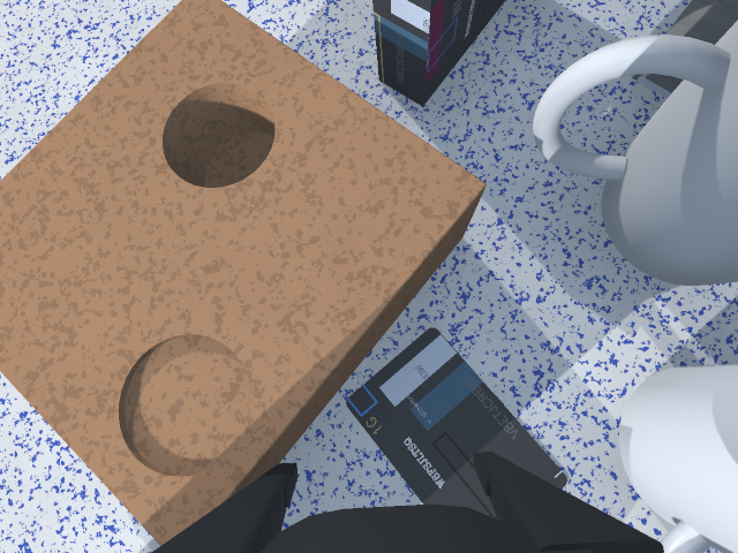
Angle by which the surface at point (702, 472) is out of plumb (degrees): 0
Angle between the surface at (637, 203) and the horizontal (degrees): 86
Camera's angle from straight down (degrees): 13
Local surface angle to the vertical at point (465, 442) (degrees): 90
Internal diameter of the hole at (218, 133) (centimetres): 4.3
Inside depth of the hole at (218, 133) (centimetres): 3.5
